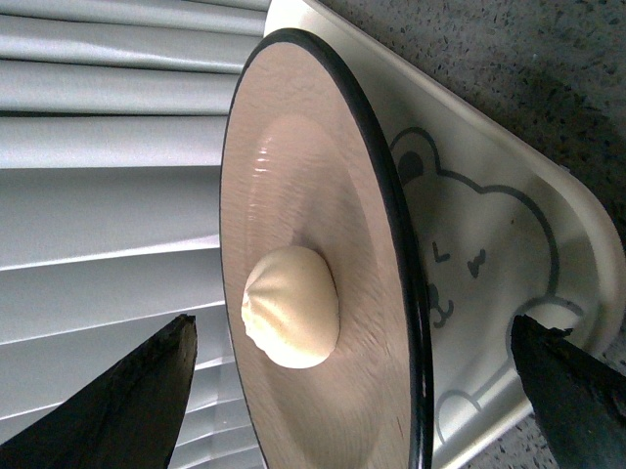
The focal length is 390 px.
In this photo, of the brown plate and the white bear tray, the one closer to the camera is the white bear tray.
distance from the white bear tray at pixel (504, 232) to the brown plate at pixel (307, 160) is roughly 10 cm
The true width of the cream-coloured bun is 4 cm.
